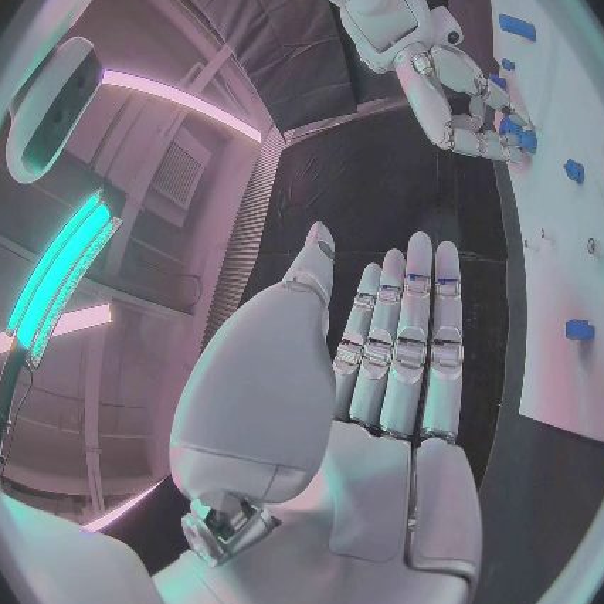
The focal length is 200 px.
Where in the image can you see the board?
[589,321]

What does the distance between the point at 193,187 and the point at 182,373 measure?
4.595ft

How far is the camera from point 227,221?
1.742 m

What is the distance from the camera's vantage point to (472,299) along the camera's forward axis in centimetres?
46.0

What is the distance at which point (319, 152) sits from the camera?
44.36 inches

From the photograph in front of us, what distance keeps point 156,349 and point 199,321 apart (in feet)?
1.483

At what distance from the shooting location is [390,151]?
0.788m

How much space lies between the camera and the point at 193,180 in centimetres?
160.0

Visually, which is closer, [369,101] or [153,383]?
[369,101]

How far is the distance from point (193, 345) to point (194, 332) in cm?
9.1

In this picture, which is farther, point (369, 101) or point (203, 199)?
point (203, 199)

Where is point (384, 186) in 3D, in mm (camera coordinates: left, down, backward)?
(-373, -424, -773)

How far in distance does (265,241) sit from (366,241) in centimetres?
71.0

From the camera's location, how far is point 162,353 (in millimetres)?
1430

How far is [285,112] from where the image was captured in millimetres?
1159

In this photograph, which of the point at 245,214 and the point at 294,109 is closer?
the point at 294,109

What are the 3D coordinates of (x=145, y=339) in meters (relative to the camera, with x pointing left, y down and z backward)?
(1.336, 0.247, -1.327)

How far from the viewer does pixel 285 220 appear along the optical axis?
3.833ft
